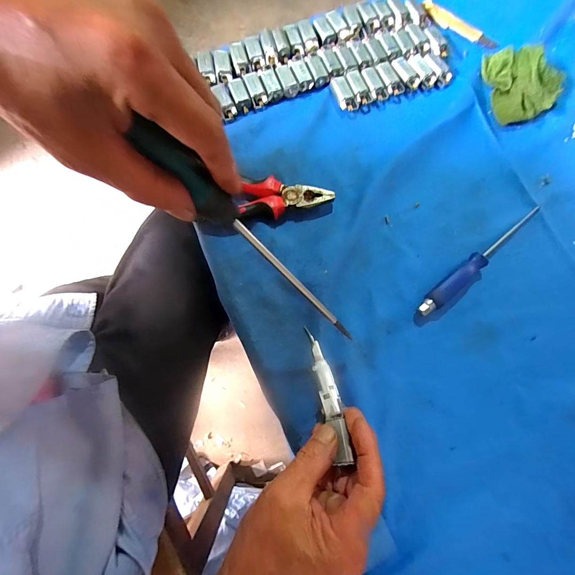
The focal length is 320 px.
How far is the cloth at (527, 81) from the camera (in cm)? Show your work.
Edges: (489, 97), (564, 74)
Physical size ~ 9.5 cm
Apparent size = sqrt((564 - 489)**2 + (97 - 74)**2) = 78 px
Depth = focal length * physical size / apparent size = 320 * 9.5 / 78 = 39.0 cm
